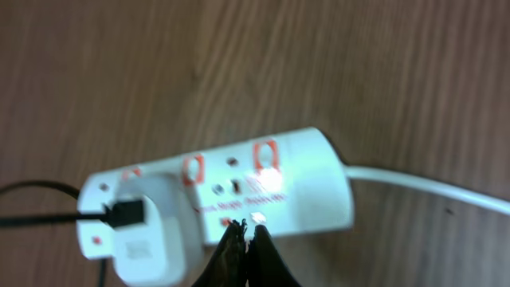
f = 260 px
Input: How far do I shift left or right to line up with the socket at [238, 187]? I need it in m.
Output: left by 0.01 m
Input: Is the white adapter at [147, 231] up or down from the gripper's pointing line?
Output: down
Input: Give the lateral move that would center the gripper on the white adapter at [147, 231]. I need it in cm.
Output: left by 6 cm
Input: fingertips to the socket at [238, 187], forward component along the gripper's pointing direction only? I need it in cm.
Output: 8 cm
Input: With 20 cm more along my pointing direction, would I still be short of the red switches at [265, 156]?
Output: no
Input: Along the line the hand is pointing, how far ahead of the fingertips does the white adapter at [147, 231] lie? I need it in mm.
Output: 46 mm
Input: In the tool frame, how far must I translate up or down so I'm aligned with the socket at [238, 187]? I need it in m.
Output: down by 0.03 m
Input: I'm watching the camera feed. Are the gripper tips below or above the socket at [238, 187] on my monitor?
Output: below
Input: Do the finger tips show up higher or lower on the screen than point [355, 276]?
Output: higher
